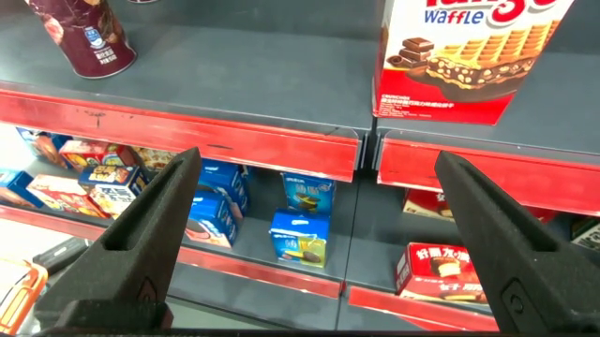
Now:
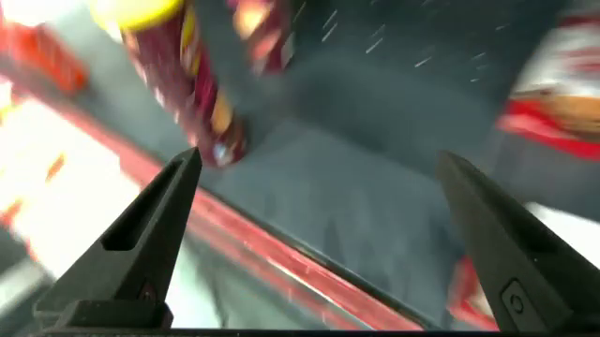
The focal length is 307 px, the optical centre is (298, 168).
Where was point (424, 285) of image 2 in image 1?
[346, 105]
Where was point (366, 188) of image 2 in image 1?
[269, 55]
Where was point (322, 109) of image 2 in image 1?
[211, 14]
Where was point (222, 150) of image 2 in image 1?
[97, 38]
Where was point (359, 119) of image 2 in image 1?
[251, 13]
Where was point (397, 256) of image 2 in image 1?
[313, 93]
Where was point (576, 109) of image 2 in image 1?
out of view
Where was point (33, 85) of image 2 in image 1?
out of view
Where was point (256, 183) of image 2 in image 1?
[149, 78]
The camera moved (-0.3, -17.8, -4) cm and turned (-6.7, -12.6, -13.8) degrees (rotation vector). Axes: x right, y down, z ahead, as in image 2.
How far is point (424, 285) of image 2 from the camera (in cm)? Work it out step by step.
In image 1: (346, 105)
Lens distortion: small
Without the rotation = (346, 105) rotated by (6.7, 12.6, 13.8) degrees = (441, 84)
Parallax in y = 84 - 285 = -201 px
Pixels from centre = 84 - 168 = -84 px
Depth = (focal length · move down - pixels from centre · move ahead) / parallax = (307 · (-17.8) - (-84) · (-4)) / (-201) = (-5464.6 - 336) / (-201) = -5800.6 / (-201) = 28.9 cm
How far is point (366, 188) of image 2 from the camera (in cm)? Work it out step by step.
In image 1: (269, 55)
Lens distortion: small
Without the rotation = (269, 55) rotated by (6.7, 12.6, 13.8) degrees = (371, 15)
Parallax in y = 15 - 188 = -173 px
Pixels from centre = 15 - 168 = -153 px
Depth = (focal length · move down - pixels from centre · move ahead) / parallax = (307 · (-17.8) - (-153) · (-4)) / (-173) = (-5464.6 - 612) / (-173) = -6076.6 / (-173) = 35.1 cm
